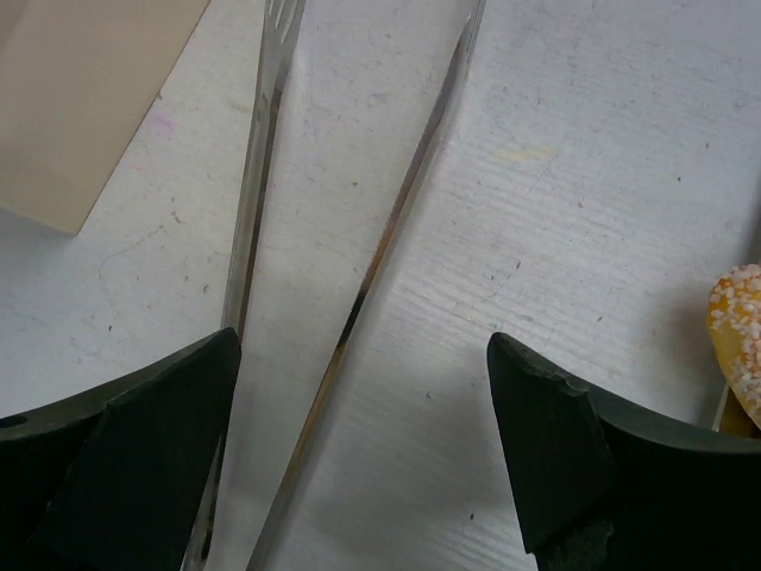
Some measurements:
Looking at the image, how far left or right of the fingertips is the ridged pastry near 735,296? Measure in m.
0.108 metres right
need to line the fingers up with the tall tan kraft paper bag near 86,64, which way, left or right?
left
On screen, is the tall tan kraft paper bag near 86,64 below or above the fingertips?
above
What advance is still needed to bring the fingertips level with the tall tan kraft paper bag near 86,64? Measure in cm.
9.3 centimetres
